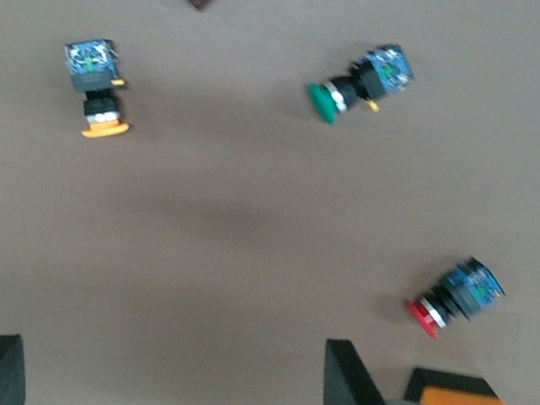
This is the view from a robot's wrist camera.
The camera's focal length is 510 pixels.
Taking horizontal pixel position as a number rising toward the right, does the green button at [358, 85] score lower than the yellow button at [98, 88]? No.
If you cut the picture in two and binned the half without the yellow button at [98, 88], which half, right or left, did you bin? Right.
If I tell someone standing where the camera is to look right of the red button at [455, 297] to find the green button at [358, 85], is that correct advice? No.
Say someone nudges the red button at [455, 297] straight toward the middle of the picture. Would it slide right or left? Left.
Scanning the photo from top to bottom, which of the red button at [455, 297] or the yellow button at [98, 88] would you reach first? The yellow button.
